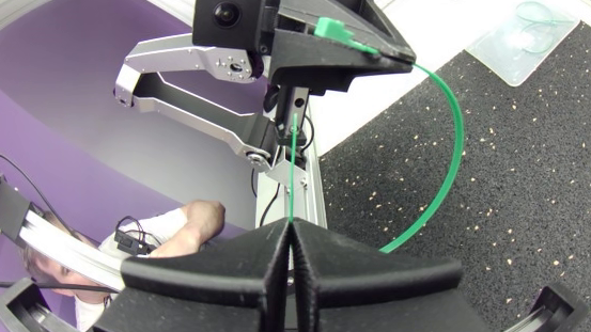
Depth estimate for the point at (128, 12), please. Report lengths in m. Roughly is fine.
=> 1.39 m.
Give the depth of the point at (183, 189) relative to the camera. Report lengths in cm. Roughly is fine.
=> 137 cm.
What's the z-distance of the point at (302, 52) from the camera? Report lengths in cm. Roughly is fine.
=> 9 cm.
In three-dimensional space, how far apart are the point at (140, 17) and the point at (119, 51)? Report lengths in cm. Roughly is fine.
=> 47 cm.
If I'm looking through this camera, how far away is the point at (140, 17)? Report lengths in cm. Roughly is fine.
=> 147 cm.
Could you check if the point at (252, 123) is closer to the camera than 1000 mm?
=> Yes.
